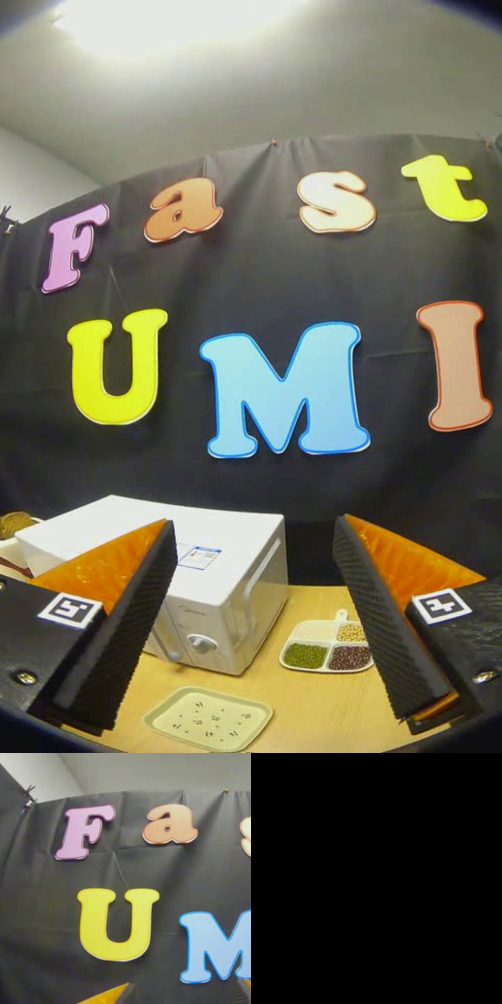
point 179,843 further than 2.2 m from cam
no
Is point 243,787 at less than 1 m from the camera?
no
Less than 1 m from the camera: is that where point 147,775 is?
no
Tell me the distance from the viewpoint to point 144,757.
Approximately 2.35 m.
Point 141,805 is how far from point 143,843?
I'd say 0.30 m.
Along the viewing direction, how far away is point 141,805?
The camera is 1.15 m from point 141,805.
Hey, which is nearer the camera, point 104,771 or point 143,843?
Point 143,843.
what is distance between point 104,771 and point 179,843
That's roughly 2.38 m.
